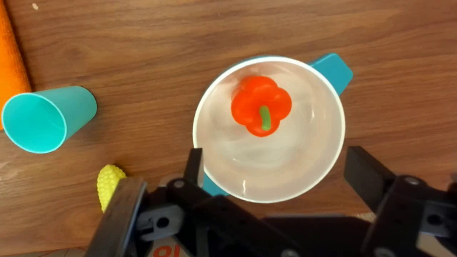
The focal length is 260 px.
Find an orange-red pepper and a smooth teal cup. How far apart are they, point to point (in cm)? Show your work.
Orange-red pepper: at (261, 101), depth ≈ 22.6 cm
Smooth teal cup: at (45, 115), depth ≈ 24.7 cm
Offset in the image plane ≈ 20.1 cm
Depth offset = 24.7 - 22.6 = 2.1 cm
Total distance = sqrt(offset in the image plane^2 + depth offset^2) = sqrt(20.1^2 + 2.1^2) = 20.2 cm
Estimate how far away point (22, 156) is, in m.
0.299
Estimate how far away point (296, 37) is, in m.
0.261
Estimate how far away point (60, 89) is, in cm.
24.2
